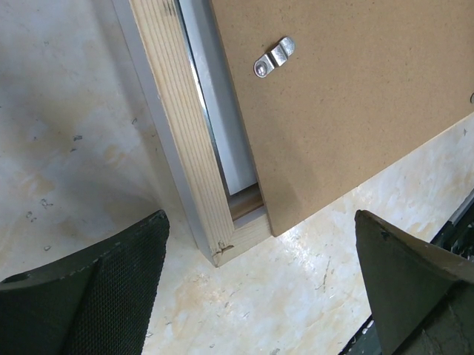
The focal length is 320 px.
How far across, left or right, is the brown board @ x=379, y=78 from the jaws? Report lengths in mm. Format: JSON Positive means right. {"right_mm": 65}
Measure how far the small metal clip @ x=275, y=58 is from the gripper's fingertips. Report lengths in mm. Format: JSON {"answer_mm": 72}
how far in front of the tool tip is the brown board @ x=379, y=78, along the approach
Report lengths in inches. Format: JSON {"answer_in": 2.9}
